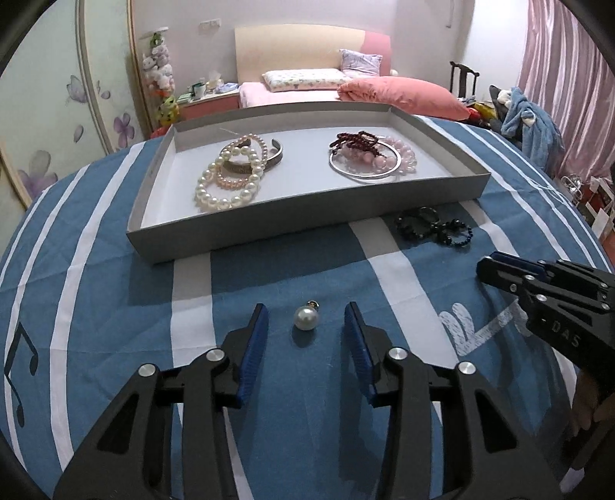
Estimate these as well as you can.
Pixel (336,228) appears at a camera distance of 17.1 centimetres.
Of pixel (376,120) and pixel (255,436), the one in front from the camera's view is pixel (255,436).
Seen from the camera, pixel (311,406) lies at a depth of 9.7 centimetres.
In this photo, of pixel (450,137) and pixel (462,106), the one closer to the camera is pixel (450,137).
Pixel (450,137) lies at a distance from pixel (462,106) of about 116.1 centimetres.
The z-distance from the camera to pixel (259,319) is 10.7 centimetres.
